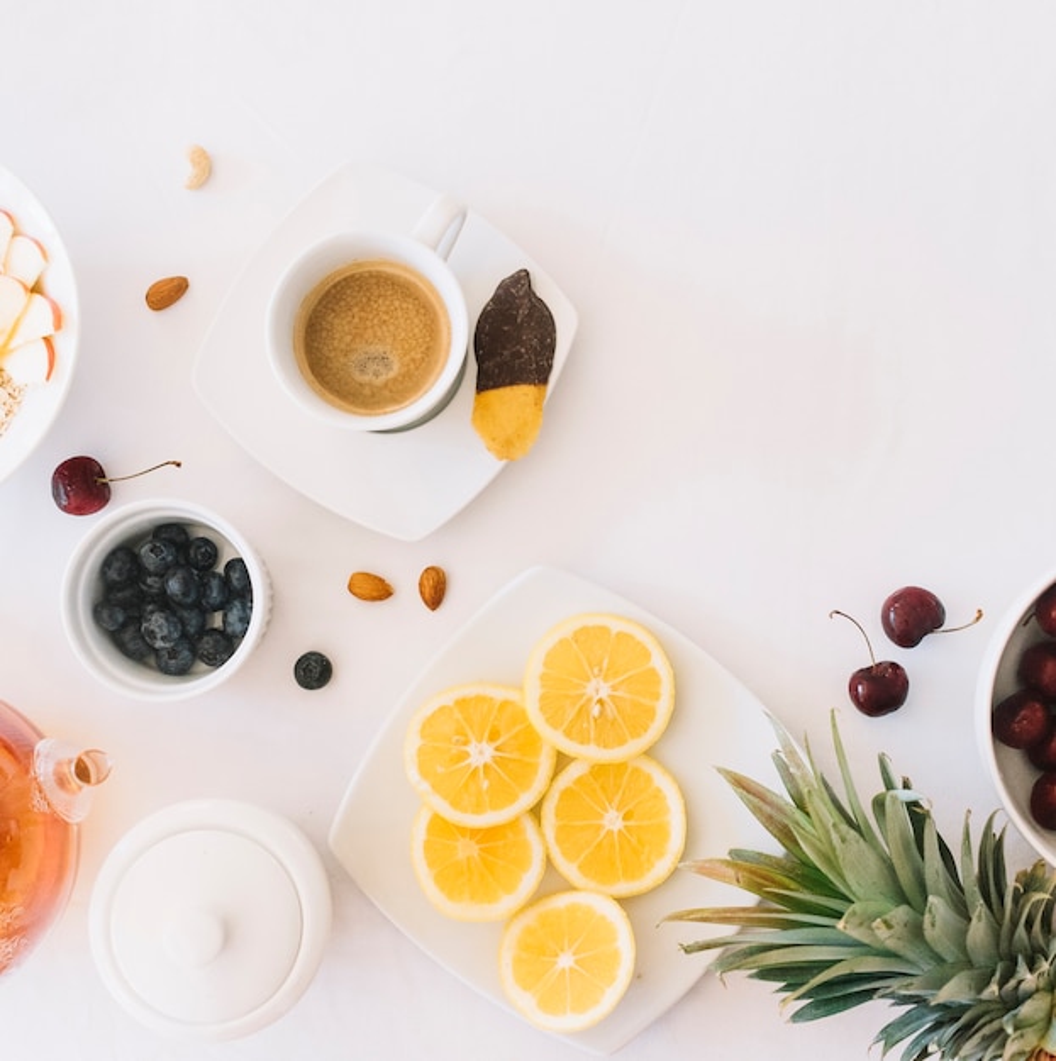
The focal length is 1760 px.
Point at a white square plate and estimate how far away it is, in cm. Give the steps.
Location: (682, 748)
Endpoints: (339, 860), (773, 744)
Apparent span = sqrt((773 - 339)^2 + (860 - 744)^2) = 449 px
Real span: about 19.7 cm
Depth = focal length * real span / apparent span = 1760 * 19.7 / 449 = 77.2 cm
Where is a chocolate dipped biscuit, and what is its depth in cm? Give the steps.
Location: (512, 366)
Endpoints: (504, 460), (521, 270)
Apparent span = sqrt((521 - 504)^2 + (460 - 270)^2) = 191 px
Real span: about 8.2 cm
Depth = focal length * real span / apparent span = 1760 * 8.2 / 191 = 75.6 cm
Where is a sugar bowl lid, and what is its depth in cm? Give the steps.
Location: (211, 919)
Endpoints: (122, 1004), (299, 831)
Apparent span = sqrt((299 - 122)^2 + (1004 - 831)^2) = 248 px
Real span: about 10.2 cm
Depth = focal length * real span / apparent span = 1760 * 10.2 / 248 = 72.4 cm
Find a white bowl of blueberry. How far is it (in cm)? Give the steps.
Location: (165, 600)
Endpoints: (63, 611), (270, 588)
Apparent span = sqrt((270 - 63)^2 + (611 - 588)^2) = 208 px
Real span: about 9.0 cm
Depth = focal length * real span / apparent span = 1760 * 9.0 / 208 = 76.2 cm
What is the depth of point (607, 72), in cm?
78.8
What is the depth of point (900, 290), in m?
0.785
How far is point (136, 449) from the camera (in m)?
0.795
